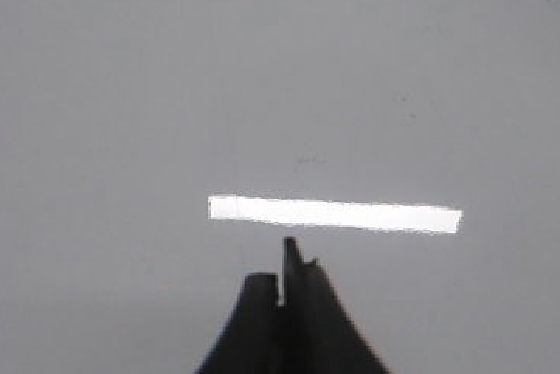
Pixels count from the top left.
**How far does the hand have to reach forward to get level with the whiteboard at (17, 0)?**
25.5 cm

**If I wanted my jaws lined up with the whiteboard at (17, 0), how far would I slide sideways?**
12.5 cm left

